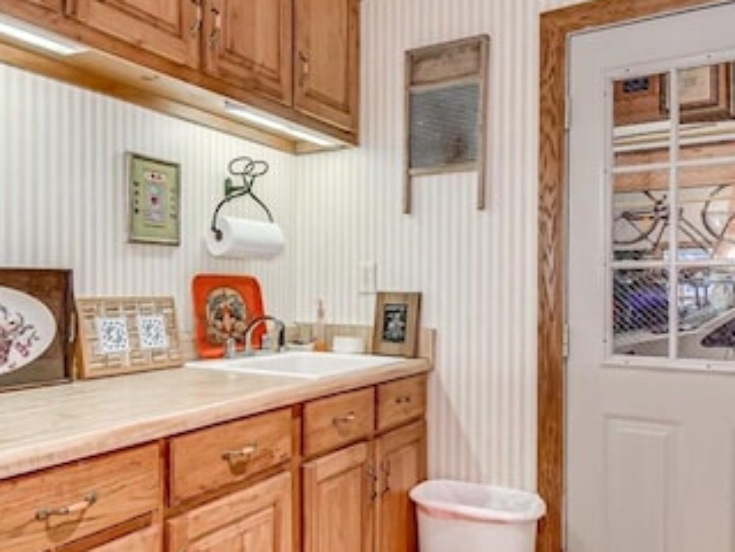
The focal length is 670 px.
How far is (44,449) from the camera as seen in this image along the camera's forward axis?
3.67ft

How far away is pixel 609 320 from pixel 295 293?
4.11 feet

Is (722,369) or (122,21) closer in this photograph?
(122,21)

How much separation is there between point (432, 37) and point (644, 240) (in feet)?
3.55

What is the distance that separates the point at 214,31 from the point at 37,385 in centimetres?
111

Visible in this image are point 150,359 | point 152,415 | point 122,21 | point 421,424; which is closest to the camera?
point 152,415

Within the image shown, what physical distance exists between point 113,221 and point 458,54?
4.57ft

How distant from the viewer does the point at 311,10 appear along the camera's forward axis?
238 centimetres

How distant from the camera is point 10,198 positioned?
174 centimetres

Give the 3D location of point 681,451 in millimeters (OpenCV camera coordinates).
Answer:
(962, 543, 2179)

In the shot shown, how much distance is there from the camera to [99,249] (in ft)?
6.56

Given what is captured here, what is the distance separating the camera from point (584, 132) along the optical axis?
232cm

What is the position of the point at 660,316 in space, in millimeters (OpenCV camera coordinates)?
(921, 126, 2221)

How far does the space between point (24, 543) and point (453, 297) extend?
1.74m

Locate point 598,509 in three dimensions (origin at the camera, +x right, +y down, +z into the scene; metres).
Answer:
(0.75, 0.77, 2.30)

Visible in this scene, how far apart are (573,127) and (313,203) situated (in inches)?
42.4

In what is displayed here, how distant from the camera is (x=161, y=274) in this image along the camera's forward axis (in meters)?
2.23

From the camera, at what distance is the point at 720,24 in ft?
7.02

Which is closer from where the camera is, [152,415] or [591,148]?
[152,415]

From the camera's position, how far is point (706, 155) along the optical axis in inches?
85.2

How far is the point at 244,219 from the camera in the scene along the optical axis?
2.46 metres

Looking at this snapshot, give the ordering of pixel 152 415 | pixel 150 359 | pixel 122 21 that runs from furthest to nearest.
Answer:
pixel 150 359 > pixel 122 21 > pixel 152 415

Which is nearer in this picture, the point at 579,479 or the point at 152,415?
the point at 152,415
